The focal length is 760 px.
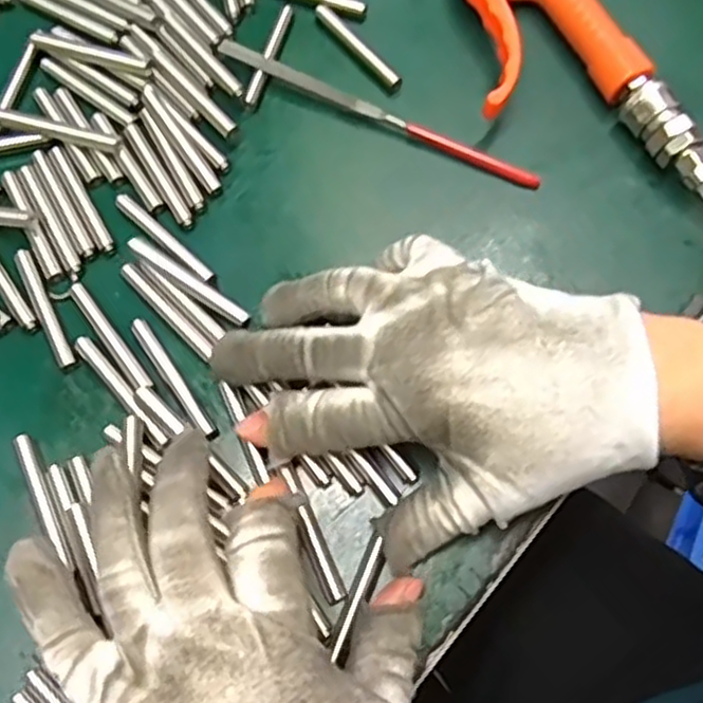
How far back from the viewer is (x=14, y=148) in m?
0.344

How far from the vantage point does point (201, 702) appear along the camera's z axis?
0.734 ft

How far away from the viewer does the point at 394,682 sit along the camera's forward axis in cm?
25.0

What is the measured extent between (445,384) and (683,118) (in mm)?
170

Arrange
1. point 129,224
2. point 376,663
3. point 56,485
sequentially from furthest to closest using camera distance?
point 129,224, point 56,485, point 376,663

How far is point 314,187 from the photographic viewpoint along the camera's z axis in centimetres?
34.5

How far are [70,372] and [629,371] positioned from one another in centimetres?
21.7

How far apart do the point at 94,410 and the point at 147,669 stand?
0.370 ft

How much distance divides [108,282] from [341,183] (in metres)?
0.112

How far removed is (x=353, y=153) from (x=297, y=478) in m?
0.151

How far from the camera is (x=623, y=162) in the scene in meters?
0.347

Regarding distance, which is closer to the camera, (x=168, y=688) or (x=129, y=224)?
(x=168, y=688)

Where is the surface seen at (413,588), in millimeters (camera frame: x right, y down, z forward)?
(22, 84, 273)

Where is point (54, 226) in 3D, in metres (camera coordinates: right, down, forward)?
(-0.130, -0.054, 0.331)

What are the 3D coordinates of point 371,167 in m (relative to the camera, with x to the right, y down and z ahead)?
(0.009, -0.084, 0.346)

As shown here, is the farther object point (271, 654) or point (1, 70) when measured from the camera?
point (1, 70)

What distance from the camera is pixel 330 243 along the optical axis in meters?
0.339

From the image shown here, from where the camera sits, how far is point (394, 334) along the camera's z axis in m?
0.274

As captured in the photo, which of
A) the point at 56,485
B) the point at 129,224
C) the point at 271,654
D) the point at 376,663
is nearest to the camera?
the point at 271,654

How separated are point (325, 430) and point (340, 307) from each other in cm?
4.7

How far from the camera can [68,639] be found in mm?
247

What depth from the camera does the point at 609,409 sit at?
249mm
